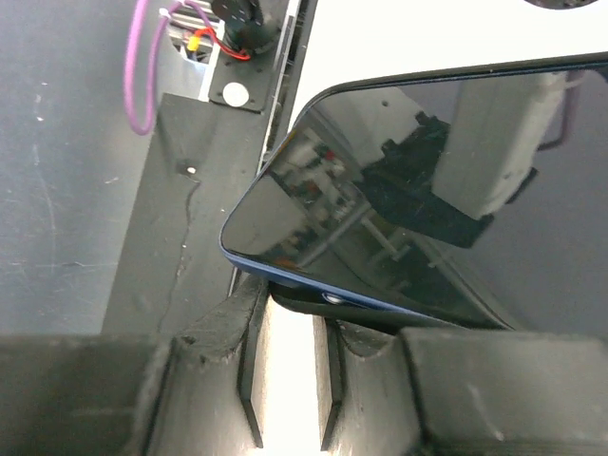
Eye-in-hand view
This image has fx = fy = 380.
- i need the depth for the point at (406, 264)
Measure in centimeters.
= 8.8
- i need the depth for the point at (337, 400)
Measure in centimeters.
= 5.4
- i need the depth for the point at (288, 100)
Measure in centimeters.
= 46.3
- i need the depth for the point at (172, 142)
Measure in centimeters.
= 44.9
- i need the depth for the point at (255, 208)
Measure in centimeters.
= 11.1
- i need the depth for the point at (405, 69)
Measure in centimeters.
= 47.3
